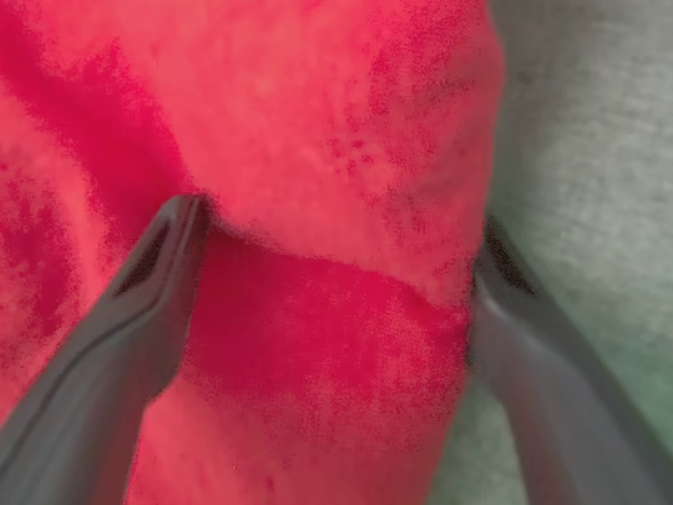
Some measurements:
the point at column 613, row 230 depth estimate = 3 in
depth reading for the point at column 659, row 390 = 3 in
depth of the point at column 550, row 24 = 3 in
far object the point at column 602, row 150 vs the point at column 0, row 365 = the point at column 0, row 365
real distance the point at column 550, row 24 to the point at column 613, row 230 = 1 in
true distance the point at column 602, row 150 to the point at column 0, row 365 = 5 in
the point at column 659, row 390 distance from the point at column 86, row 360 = 3 in
